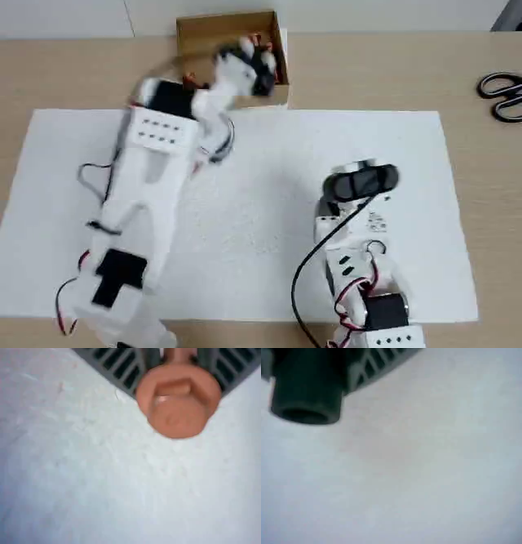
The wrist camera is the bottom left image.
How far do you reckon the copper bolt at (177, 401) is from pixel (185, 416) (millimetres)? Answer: The distance is about 7 mm.
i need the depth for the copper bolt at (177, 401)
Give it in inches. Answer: Its depth is about 2.9 in.
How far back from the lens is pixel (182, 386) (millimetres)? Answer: 74 mm from the camera.
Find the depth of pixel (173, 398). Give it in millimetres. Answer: Maybe 74 mm.
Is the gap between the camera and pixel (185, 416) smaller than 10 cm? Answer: yes
